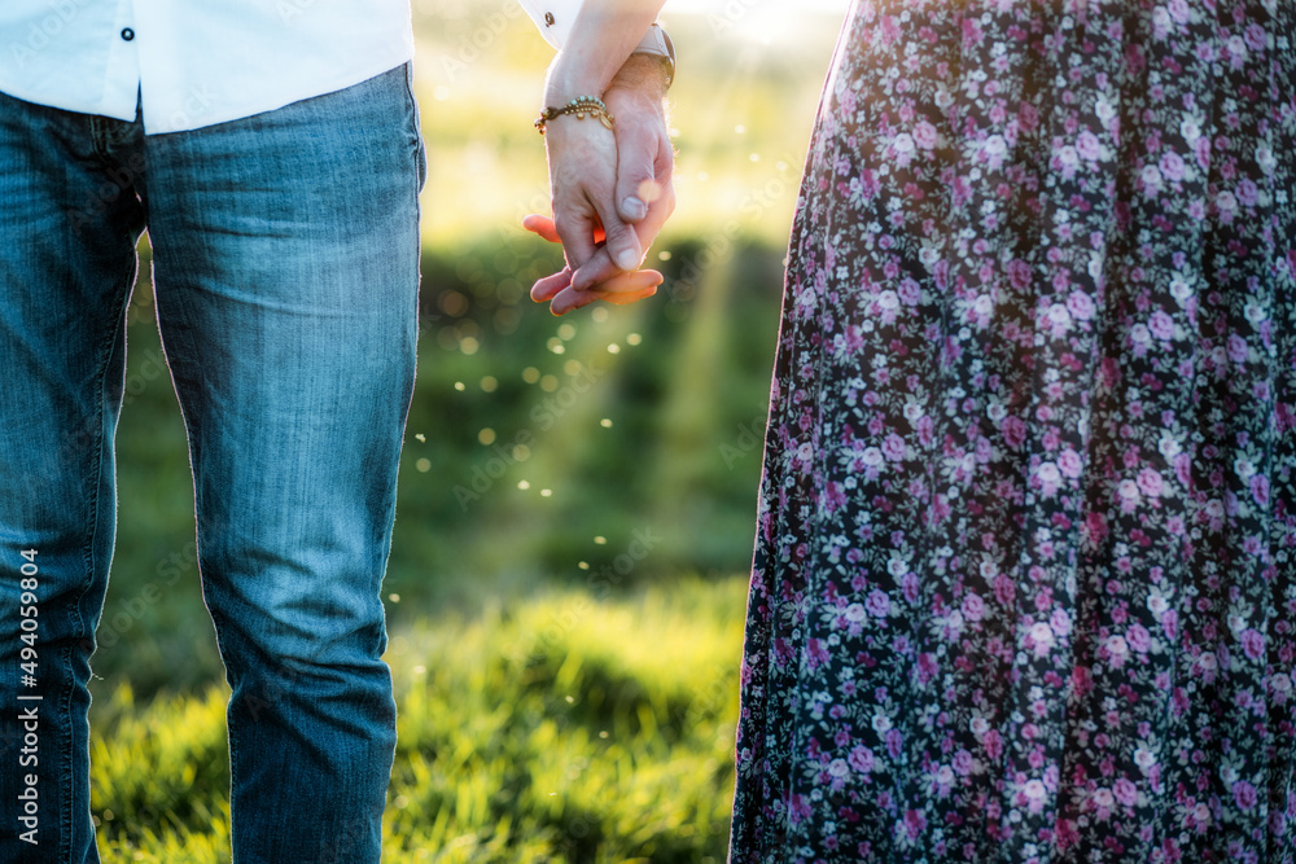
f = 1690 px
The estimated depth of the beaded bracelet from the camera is 4 feet.
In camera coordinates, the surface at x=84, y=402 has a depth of 4 feet.
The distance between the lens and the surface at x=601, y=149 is 4 feet.
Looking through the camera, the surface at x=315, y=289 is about 4 feet away.
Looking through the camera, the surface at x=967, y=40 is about 4 feet away.
